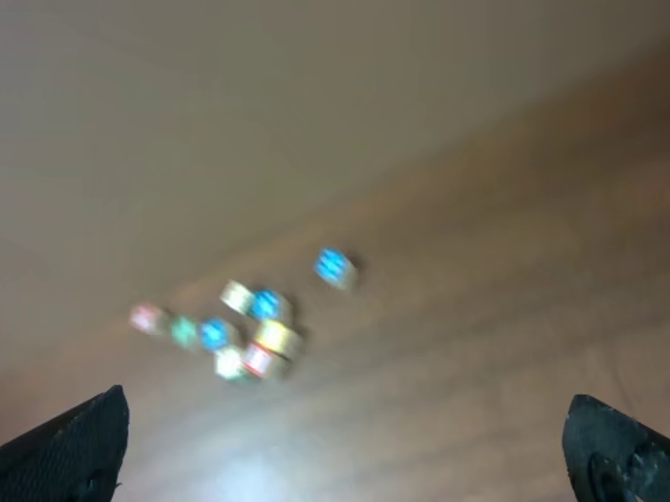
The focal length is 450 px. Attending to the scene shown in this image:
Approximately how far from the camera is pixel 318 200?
0.611 m

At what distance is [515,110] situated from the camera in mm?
552

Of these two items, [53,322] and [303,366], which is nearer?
[303,366]

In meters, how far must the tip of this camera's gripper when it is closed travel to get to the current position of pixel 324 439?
0.422

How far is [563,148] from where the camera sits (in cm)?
50.6

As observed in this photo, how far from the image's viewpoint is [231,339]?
57.7cm

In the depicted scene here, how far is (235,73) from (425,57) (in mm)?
195

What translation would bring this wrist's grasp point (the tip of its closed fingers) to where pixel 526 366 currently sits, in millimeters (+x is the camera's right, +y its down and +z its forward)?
(179, 74, 327)

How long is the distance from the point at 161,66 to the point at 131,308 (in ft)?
1.435

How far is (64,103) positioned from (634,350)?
22.26 inches

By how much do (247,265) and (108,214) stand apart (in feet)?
0.634

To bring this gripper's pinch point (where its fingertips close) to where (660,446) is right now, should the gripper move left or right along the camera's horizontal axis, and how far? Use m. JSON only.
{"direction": "right", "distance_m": 0.048}

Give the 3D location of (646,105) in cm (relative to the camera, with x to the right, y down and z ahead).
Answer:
(34.2, -16.0, 48.2)

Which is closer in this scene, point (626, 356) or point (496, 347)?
point (626, 356)

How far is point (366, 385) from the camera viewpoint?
19.22 inches

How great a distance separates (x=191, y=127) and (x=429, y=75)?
260 mm

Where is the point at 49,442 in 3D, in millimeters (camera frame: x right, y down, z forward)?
(-45, 30, 72)

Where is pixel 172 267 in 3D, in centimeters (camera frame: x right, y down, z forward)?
(-23.5, 2.3, 66.3)

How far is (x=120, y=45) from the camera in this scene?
396 mm

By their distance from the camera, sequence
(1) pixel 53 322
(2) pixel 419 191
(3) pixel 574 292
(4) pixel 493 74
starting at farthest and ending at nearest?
(1) pixel 53 322
(2) pixel 419 191
(4) pixel 493 74
(3) pixel 574 292

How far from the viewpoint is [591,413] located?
0.276 feet

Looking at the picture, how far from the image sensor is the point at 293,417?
0.512 m

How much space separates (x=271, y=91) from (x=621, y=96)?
1.290 ft

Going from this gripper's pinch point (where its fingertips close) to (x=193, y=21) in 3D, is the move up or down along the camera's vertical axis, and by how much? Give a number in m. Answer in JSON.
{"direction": "up", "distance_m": 0.234}

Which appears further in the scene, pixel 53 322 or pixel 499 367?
pixel 53 322

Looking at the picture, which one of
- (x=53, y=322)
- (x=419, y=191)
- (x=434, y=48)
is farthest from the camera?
(x=53, y=322)

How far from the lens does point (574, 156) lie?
1.624 ft
